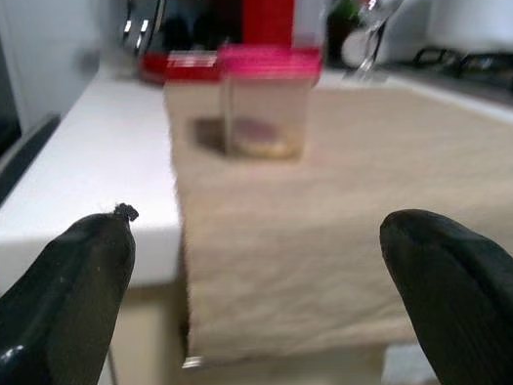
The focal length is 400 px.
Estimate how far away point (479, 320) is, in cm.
6.5
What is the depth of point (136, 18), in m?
0.50
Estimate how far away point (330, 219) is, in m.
0.21
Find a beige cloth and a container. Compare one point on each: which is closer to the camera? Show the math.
Beige cloth: pixel (288, 277), depth ≈ 21.0 cm
Container: pixel (267, 81), depth ≈ 24.6 cm
Comparison: 21.0 < 24.6
Answer: beige cloth
